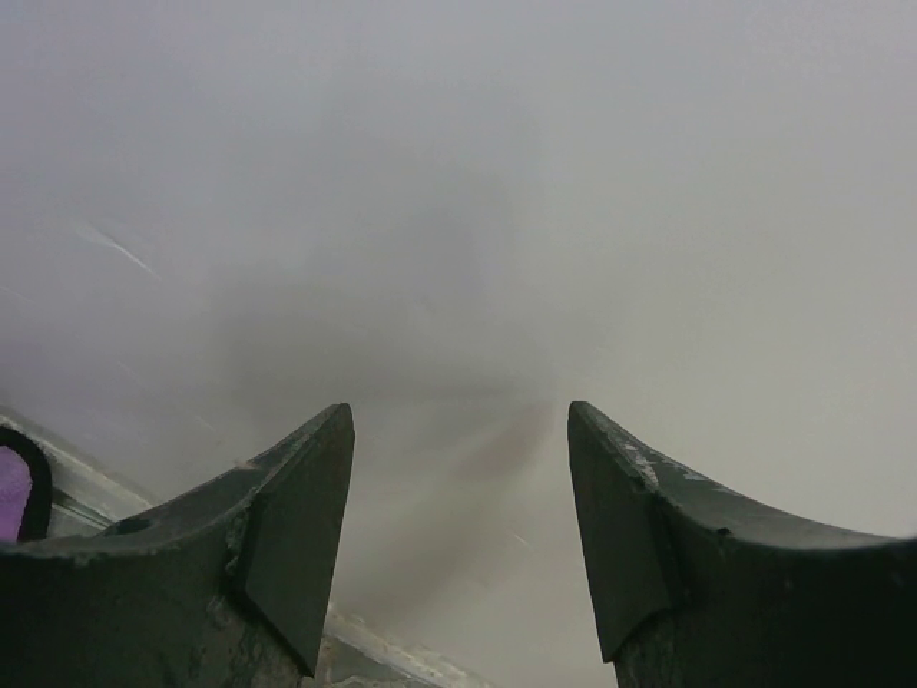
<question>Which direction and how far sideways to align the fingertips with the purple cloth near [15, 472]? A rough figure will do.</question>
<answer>Left 17 centimetres</answer>
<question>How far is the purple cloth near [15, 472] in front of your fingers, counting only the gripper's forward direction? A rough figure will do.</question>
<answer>2 centimetres</answer>
